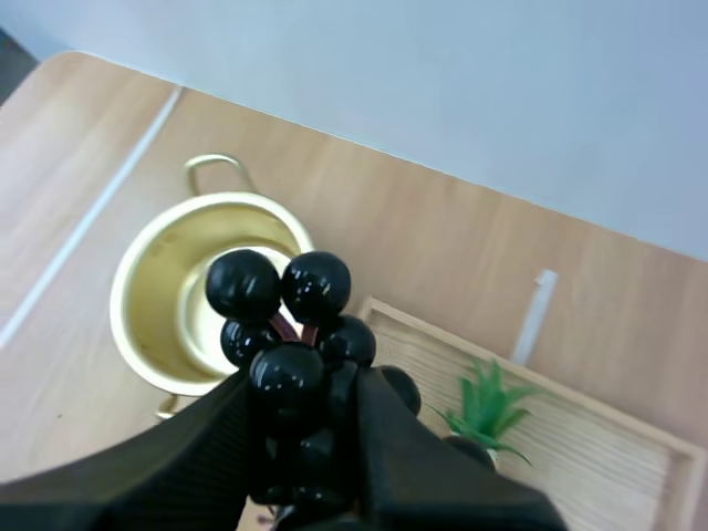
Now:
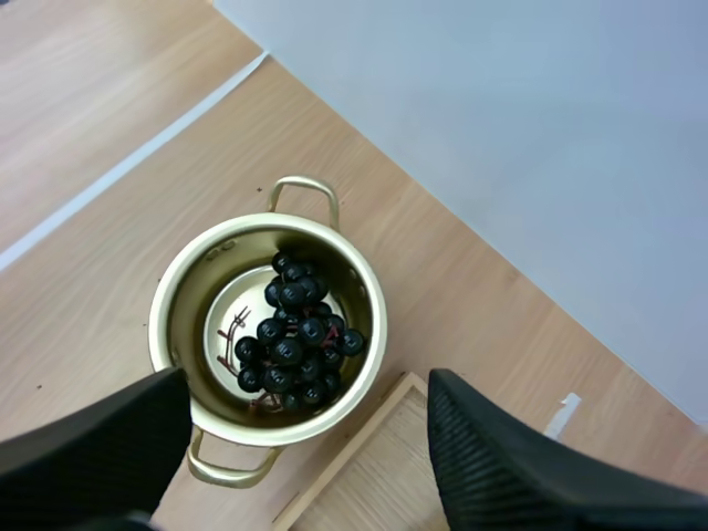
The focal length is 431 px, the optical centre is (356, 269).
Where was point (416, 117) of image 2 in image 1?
[297, 74]
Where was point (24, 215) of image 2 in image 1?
[22, 283]
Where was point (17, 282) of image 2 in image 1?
[27, 337]
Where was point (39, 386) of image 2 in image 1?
[60, 415]
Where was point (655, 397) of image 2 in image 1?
[638, 246]
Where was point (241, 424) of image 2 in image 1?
[208, 379]
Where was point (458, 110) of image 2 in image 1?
[315, 45]
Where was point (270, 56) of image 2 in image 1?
[185, 87]
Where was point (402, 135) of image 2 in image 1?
[300, 98]
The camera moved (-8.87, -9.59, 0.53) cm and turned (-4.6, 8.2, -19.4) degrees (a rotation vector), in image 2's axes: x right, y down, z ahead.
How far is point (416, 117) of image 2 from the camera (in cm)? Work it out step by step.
Same point in image 1: (297, 74)
Lens distortion: small
Without the rotation = (297, 74) rotated by (4.6, -8.2, 19.4) degrees = (309, 7)
Shift in y = 7 - 117 = -110 px
Pixels from centre = 7 - 269 = -262 px
Depth = (focal length × move down - pixels from centre × move ahead) / shift = (431 × (-9.59) - (-262) × 0.53) / (-110) = (-4133.29 - (-138.86)) / (-110) = -3994.43 / (-110) = 36.3 cm
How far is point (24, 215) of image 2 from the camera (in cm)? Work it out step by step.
Same point in image 1: (22, 283)
Lens distortion: small
Without the rotation = (22, 283) rotated by (4.6, -8.2, 19.4) degrees = (-70, 109)
Shift in y = 109 - 215 = -106 px
Pixels from centre = 109 - 269 = -160 px
Depth = (focal length × move down - pixels from centre × move ahead) / shift = (431 × (-9.59) - (-160) × 0.53) / (-106) = (-4133.29 - (-84.8)) / (-106) = -4048.49 / (-106) = 38.2 cm
